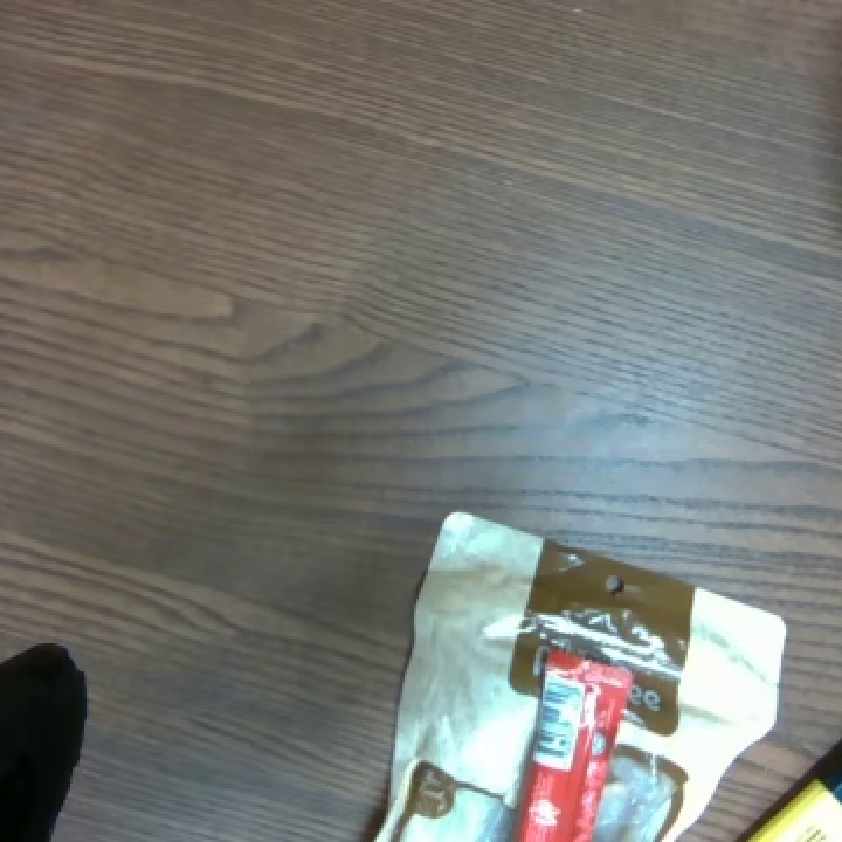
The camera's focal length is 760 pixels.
Estimate the left/right move needed to align the gripper with the yellow highlighter.
A) 14.8 cm right
B) 14.8 cm left
A) 14.8 cm right
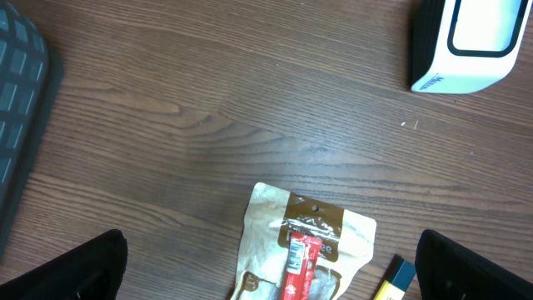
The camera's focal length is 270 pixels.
Estimate the left/right move needed to align the gripper with the yellow highlighter.
A) 15.1 cm right
B) 15.1 cm left
A) 15.1 cm right
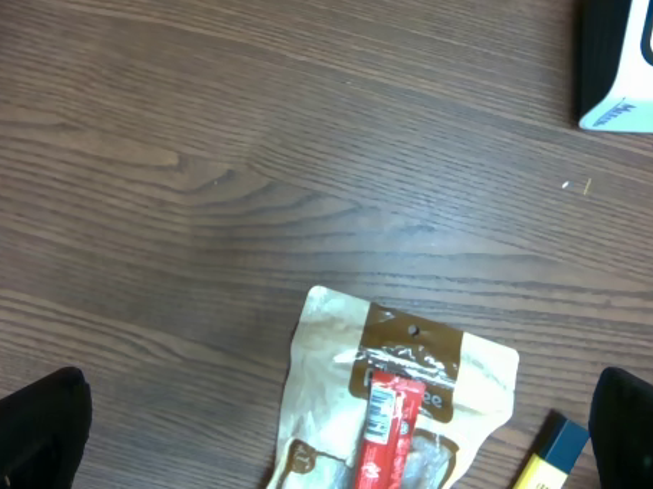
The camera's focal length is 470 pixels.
Estimate the left/right move needed to align the gripper with the packet near (x=358, y=338).
1.8 cm right
